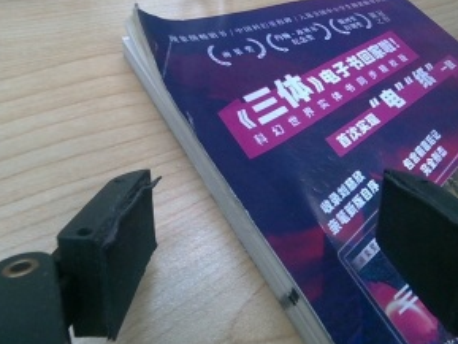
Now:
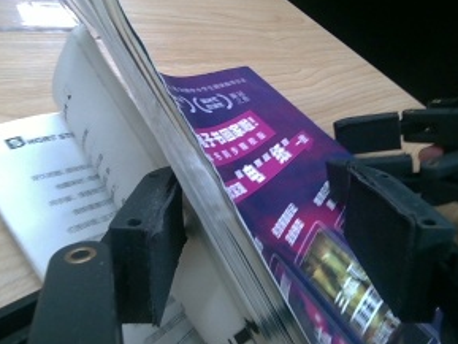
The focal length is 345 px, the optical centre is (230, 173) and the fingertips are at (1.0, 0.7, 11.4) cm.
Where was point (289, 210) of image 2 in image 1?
[431, 136]
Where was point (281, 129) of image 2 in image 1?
[424, 52]
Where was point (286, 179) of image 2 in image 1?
[429, 105]
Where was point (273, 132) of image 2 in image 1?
[416, 55]
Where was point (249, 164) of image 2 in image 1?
[389, 88]
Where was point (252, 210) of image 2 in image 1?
[381, 142]
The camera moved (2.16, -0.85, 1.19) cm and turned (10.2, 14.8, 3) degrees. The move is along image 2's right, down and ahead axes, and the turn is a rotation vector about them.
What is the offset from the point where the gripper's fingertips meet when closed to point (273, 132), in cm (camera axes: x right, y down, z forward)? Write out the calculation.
Match in image 1: (416, 55)
Lens distortion: small
Corrected for the turn = (416, 55) rotated by (-10.2, -14.8, -3) degrees = (304, 122)
Shift in x = 304 - 273 = 31 px
Pixels from centre = 304 - 230 = 74 px
Depth = (focal length * move right - pixels from centre * move ahead) / shift = (345 * 2.16 - 74 * 1.19) / 31 = (745.2 - 88.06) / 31 = 657.14 / 31 = 21.2 cm
Right of the camera = (x - centre x) * depth / focal length = (273 - 230) * 21.2 / 345 = 2.6 cm
Down from the camera = (y - centre y) * depth / focal length = (132 - 173) * 21.2 / 345 = -2.5 cm
From the fingertips = (right, down, depth) - fingertips = (2.6, -2.5, 21.2) - (1.0, 0.7, 11.4) = (1.6, -3.2, 9.8) cm
Between the fingers? no
